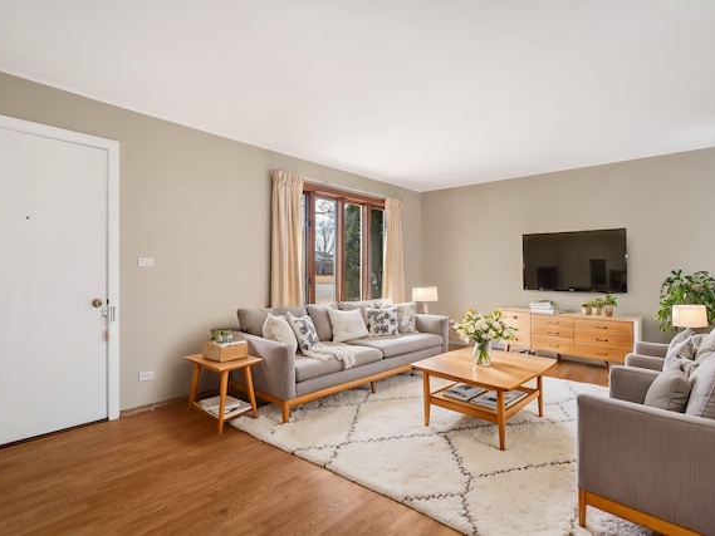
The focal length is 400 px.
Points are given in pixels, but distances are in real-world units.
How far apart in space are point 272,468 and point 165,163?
2.88 m

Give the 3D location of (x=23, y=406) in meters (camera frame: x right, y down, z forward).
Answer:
(-2.50, 1.03, 2.93)

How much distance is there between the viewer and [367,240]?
6303mm

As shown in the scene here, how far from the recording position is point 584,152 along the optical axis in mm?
4961

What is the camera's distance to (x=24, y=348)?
294 cm

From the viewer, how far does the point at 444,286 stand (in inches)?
275

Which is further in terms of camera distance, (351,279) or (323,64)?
(351,279)

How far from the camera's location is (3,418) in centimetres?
285

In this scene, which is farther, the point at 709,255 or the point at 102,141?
the point at 709,255

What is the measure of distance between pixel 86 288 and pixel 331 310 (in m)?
2.44

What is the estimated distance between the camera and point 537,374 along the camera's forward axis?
130 inches

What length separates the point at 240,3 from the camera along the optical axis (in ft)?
7.01

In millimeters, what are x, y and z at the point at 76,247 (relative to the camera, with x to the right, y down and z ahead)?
(-2293, -163, 3194)

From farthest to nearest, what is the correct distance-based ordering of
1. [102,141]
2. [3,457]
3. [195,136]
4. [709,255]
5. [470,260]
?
[470,260], [709,255], [195,136], [102,141], [3,457]

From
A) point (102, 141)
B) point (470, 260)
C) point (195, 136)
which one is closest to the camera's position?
point (102, 141)

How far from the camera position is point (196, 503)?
7.28 feet

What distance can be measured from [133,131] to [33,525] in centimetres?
300

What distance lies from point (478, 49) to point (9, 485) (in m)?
3.99

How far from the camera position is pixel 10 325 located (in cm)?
288

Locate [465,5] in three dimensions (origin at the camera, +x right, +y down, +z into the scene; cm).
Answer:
(58, -141, 217)

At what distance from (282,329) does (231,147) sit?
2.08m

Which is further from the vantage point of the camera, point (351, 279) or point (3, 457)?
point (351, 279)

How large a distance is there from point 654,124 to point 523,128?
126cm
